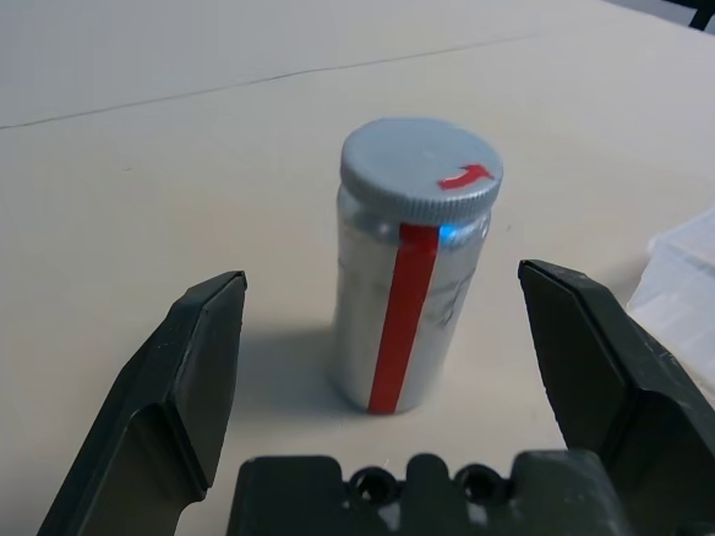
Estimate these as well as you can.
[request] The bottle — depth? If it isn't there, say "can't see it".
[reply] approximately 14.5 centimeters
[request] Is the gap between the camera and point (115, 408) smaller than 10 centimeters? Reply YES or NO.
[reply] YES
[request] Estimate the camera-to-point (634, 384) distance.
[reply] approximately 7.7 centimeters
